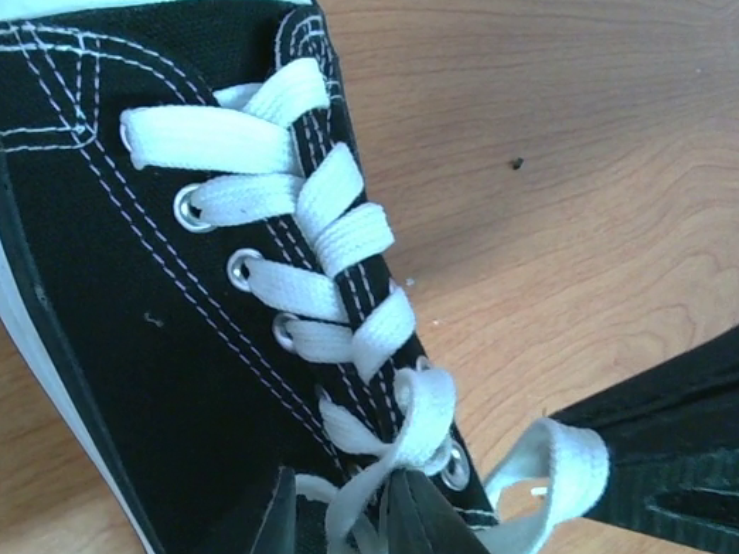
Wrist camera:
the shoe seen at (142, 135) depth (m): 0.10
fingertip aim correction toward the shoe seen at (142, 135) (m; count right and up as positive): [-0.04, 0.06]
